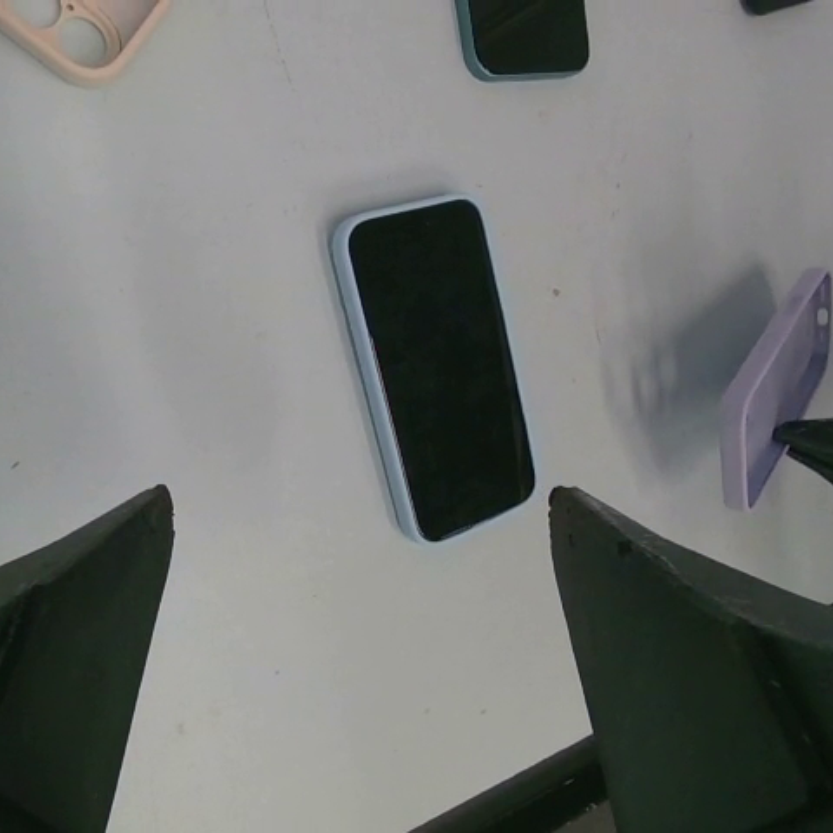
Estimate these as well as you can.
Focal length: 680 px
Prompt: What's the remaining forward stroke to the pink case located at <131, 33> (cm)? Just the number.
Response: 18.1

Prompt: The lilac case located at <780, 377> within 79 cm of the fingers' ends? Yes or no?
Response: Yes.

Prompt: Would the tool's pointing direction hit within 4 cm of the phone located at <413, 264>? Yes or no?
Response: No.

